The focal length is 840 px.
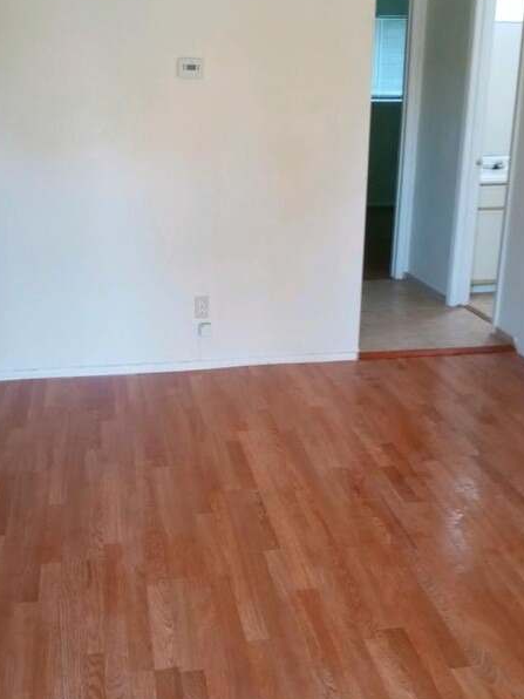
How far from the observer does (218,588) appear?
8.28 feet

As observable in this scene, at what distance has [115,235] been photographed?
4114mm

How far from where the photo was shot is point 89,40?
3842 mm

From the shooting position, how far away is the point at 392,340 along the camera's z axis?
4.92 metres

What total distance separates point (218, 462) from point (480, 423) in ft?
4.05

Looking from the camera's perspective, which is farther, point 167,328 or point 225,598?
point 167,328

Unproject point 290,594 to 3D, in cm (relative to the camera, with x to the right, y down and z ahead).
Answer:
(8, 74, 250)

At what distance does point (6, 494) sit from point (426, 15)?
438 cm

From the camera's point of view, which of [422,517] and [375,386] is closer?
[422,517]

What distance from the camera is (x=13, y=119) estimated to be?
3.89m

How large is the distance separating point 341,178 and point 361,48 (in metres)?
0.62

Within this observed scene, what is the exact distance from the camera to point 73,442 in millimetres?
3515

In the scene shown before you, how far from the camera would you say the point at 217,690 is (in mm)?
2096

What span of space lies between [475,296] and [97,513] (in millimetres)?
3783

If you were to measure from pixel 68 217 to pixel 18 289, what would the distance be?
429 mm

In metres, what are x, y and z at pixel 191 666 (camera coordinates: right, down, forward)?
(-0.19, 0.84, 2.18)

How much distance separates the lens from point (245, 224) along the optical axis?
4.22 m

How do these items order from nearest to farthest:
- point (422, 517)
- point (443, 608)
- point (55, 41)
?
1. point (443, 608)
2. point (422, 517)
3. point (55, 41)

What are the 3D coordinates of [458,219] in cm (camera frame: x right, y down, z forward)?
(129, -85, 550)

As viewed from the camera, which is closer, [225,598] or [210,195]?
[225,598]

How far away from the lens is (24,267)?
4079mm

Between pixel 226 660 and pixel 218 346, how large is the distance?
7.69 feet

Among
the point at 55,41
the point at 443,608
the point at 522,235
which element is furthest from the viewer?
the point at 522,235
